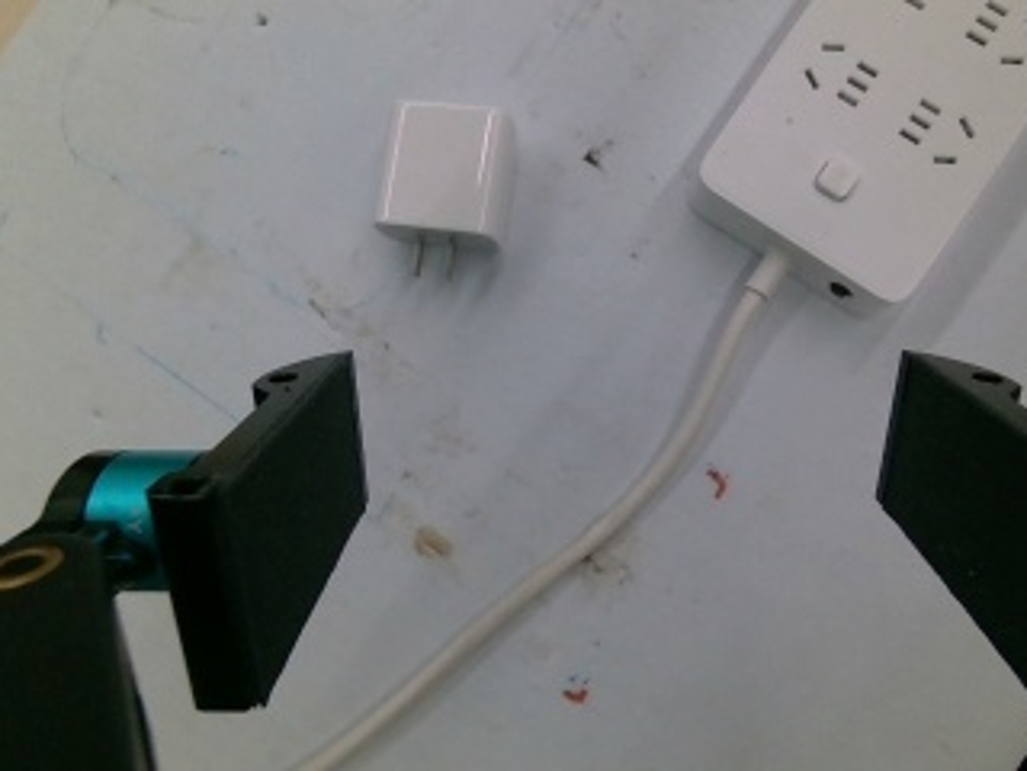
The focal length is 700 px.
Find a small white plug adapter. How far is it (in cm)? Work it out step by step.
Pixel: (450, 142)
Edges: (385, 179), (509, 197)
Size in pixels = sqrt((509 - 385)^2 + (197 - 179)^2) = 125 px
Physical size: about 4.6 cm
Depth = focal length * physical size / size in pixels = 700 * 4.6 / 125 = 25.8 cm
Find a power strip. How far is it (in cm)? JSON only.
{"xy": [903, 85], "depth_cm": 24.1}
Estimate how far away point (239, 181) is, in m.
0.29
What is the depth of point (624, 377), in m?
0.27
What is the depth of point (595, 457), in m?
0.27
